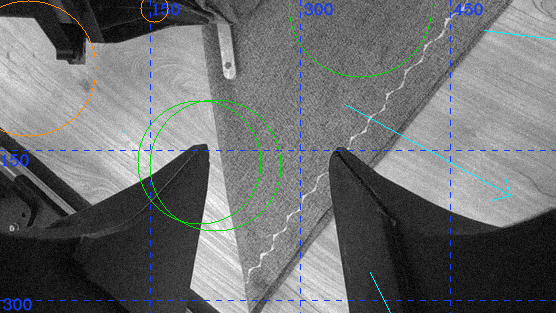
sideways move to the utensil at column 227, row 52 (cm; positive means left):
3.6
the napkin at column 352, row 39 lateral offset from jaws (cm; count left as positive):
-6.6
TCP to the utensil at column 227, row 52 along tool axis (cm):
16.4
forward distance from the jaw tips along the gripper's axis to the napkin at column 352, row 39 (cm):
14.4
